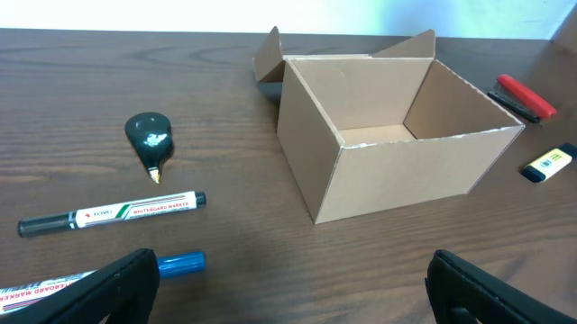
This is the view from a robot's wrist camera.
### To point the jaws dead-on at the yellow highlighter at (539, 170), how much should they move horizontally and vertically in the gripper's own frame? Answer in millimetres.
309 mm to the right and 95 mm down.

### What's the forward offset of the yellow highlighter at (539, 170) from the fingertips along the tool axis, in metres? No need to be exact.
Approximately 0.25 m.

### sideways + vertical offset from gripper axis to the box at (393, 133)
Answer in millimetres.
140 mm to the right and 68 mm down.

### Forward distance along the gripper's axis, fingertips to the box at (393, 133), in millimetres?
Approximately 305 mm.

